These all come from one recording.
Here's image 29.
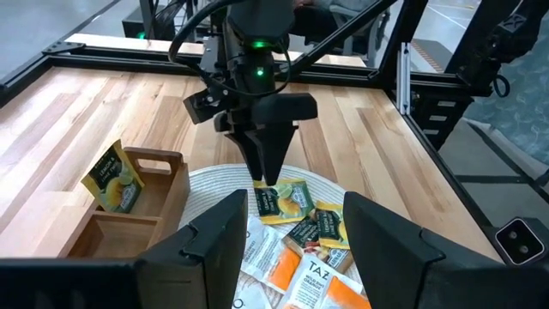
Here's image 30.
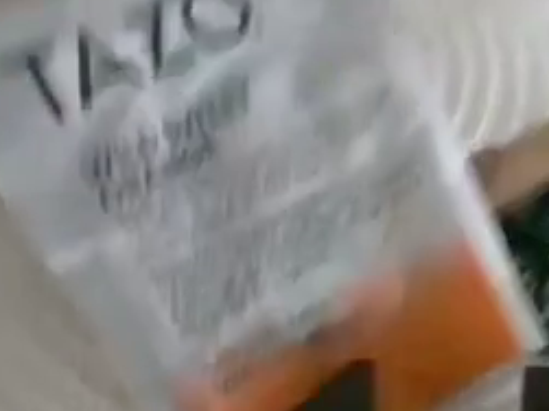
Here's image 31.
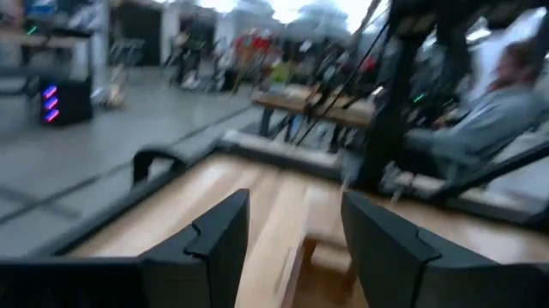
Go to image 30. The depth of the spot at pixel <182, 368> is 11.2cm.
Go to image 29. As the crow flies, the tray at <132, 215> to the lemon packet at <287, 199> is 18.5cm.
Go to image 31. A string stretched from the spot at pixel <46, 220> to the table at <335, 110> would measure 185.1cm.
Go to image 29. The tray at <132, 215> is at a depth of 27.6cm.
